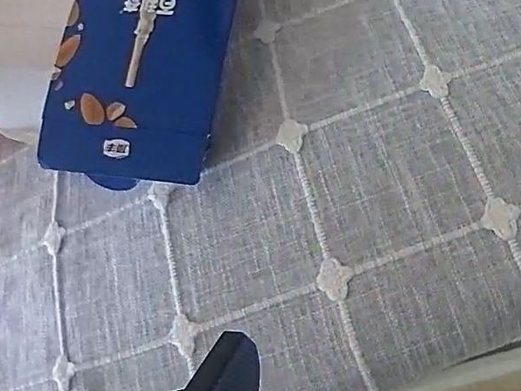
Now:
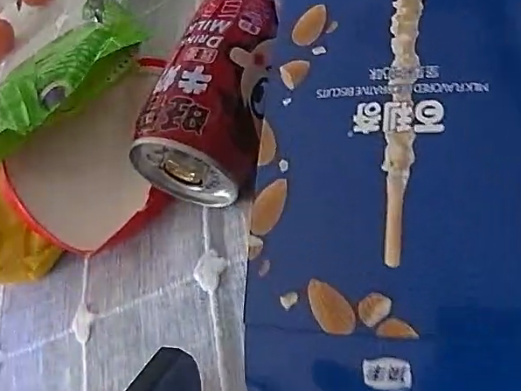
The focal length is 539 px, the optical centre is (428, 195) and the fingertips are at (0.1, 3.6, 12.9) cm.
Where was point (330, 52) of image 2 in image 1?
out of view
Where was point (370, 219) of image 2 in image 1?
[122, 60]
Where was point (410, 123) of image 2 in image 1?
[155, 8]
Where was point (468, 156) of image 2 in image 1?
[183, 29]
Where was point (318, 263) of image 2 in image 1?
[90, 84]
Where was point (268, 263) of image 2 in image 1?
[62, 83]
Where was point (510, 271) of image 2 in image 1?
[191, 95]
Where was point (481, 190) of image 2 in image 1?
[182, 53]
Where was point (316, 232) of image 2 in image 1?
[91, 66]
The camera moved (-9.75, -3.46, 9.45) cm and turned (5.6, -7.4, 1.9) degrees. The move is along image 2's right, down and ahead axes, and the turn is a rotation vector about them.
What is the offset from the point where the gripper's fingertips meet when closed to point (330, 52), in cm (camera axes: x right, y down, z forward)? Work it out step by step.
Match in image 1: out of view, so can't triangulate
Depth ≈ 15.9 cm
Right of the camera ≈ -3.0 cm
Down from the camera ≈ -4.4 cm
From the fingertips = (right, down, depth) − fingertips = (-3.0, -4.4, 15.9) − (0.1, 3.6, 12.9) = (-3.1, -8.0, 3.0) cm
Is that point where the fingertips would close? no
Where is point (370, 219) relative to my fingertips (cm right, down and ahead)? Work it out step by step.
Match in image 1: (122, 60)
Lens distortion: too large to triangulate
Depth ≈ 14.3 cm
Right of the camera = (x − centre x) × depth / focal length = (370 − 428) × 14.3 / 539 = -1.5 cm
Down from the camera = (y − centre y) × depth / focal length = (219 − 195) × 14.3 / 539 = 0.6 cm
From the fingertips = (right, down, depth) − fingertips = (-1.5, 0.6, 14.3) − (0.1, 3.6, 12.9) = (-1.6, -3.0, 1.4) cm
Is that point where the fingertips would close? no
